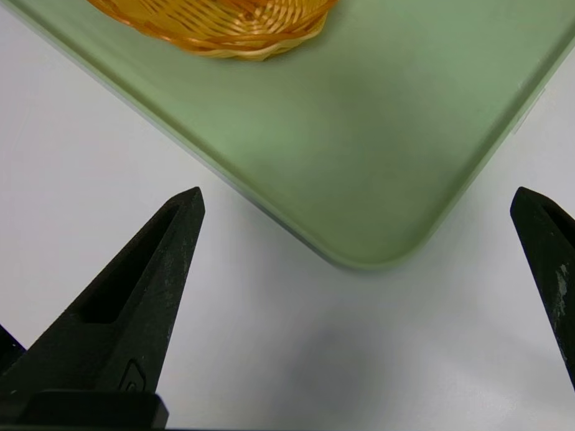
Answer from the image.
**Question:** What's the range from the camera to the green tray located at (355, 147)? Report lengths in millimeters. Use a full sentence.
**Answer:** From the lens, the green tray located at (355, 147) is about 214 millimeters away.

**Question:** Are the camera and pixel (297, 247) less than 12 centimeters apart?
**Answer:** No

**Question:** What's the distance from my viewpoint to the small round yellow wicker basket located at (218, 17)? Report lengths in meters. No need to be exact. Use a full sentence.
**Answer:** The z-distance from the camera to the small round yellow wicker basket located at (218, 17) is 0.23 meters.

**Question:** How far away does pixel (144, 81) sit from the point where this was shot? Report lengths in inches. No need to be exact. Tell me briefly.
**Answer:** Pixel (144, 81) sits 10 inches from the camera.

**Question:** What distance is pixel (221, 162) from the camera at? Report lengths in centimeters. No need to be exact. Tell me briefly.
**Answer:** The depth of pixel (221, 162) is 23 centimeters.

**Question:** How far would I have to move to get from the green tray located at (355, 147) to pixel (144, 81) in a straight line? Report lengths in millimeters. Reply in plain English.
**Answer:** Straight-line distance, the green tray located at (355, 147) to pixel (144, 81): 128 millimeters.

